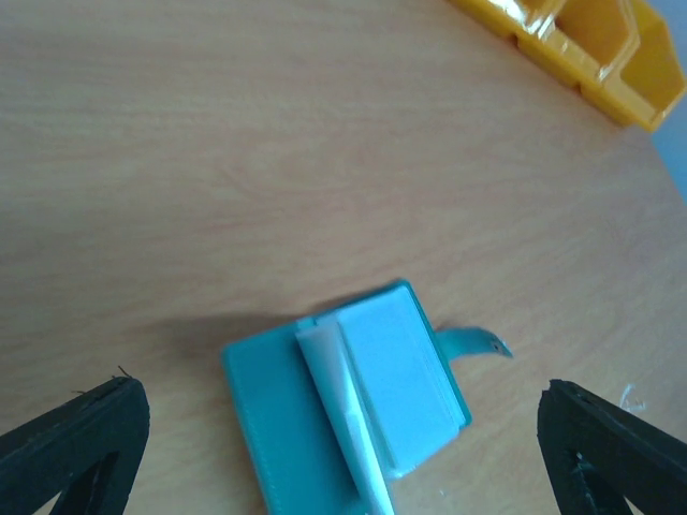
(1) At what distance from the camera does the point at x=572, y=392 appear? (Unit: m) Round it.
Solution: 0.08 metres
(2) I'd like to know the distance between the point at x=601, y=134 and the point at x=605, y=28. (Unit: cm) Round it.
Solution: 13 centimetres
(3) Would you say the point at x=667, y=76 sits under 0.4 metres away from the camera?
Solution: no
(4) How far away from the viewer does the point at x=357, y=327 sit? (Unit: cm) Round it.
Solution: 25 centimetres
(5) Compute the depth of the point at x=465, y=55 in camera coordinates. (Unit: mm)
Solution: 440 millimetres
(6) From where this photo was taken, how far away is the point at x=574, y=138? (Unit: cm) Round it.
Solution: 50 centimetres
